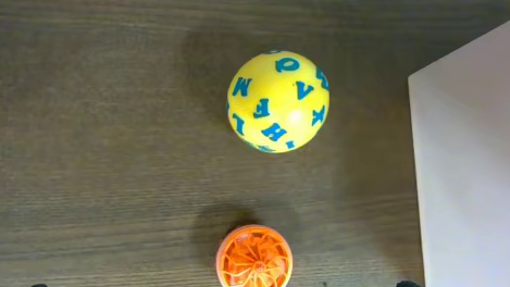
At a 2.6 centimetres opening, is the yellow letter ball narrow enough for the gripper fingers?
No.
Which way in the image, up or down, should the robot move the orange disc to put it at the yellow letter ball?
up
